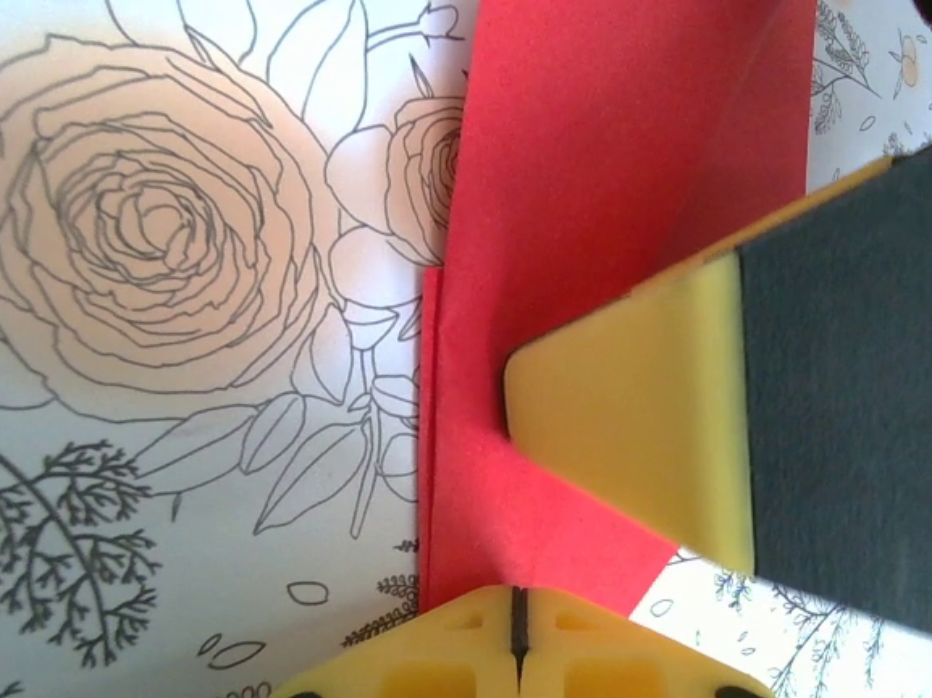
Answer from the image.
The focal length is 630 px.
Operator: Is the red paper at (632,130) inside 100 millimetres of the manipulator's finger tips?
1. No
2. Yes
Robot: 2
